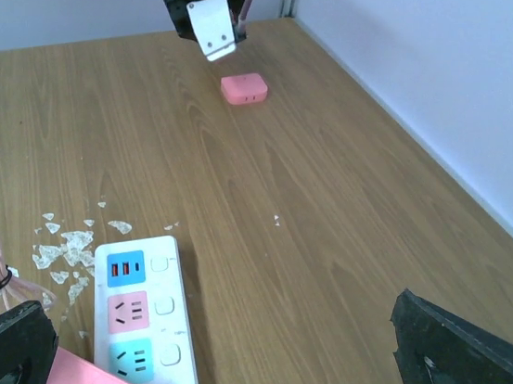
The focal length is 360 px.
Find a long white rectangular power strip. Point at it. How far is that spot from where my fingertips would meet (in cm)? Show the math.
Where the fingertips would meet: at (224, 320), depth ≈ 9.6 cm
Long white rectangular power strip: at (143, 338), depth ≈ 29.7 cm
Ahead = object depth - fingertip depth = 29.7 - 9.6 = 20.1 cm
Right of the fingertips ≈ -6.5 cm
Down from the fingertips ≈ 8.4 cm
Total distance = √(ahead² + right² + down²) = √(20.1² + (-6.5)² + 8.4²) = 22.7 cm
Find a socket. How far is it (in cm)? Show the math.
Position in the image: (126, 309)
Opposite edges: (107, 315), (148, 309)
Apparent span = √((148 - 107)² + (315 - 309)²) = 41 px
True span ≈ 3.4 cm
Distance = focal length · true span / apparent span = 360 · 3.4 / 41 = 29.9 cm
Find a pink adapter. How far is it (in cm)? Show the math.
Position in the image: (242, 89)
Opposite edges: (222, 92), (267, 86)
Apparent span = √((267 - 222)² + (92 - 86)²) = 45 px
True span ≈ 6.9 cm
Distance = focal length · true span / apparent span = 360 · 6.9 / 45 = 55.2 cm
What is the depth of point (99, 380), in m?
0.25
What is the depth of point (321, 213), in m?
0.43
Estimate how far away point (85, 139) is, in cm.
48.3
